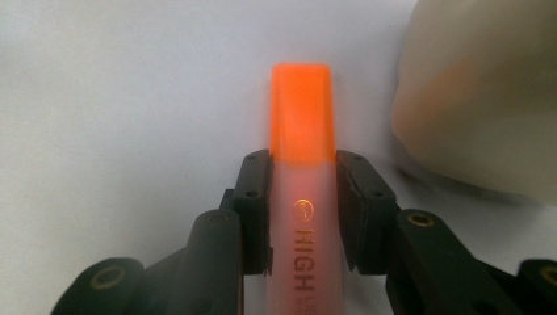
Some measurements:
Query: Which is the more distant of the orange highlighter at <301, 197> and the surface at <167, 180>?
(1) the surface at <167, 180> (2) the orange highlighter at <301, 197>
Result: 1
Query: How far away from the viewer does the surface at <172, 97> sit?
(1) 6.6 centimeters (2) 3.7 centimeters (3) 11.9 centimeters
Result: 3
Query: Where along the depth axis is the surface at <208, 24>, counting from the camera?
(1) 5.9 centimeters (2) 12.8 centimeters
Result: 2
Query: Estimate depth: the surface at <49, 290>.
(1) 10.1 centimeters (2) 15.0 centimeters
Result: 1
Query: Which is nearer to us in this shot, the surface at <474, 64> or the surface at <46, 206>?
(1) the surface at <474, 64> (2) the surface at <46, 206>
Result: 1
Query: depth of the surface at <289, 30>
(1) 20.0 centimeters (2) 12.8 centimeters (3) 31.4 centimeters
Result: 2
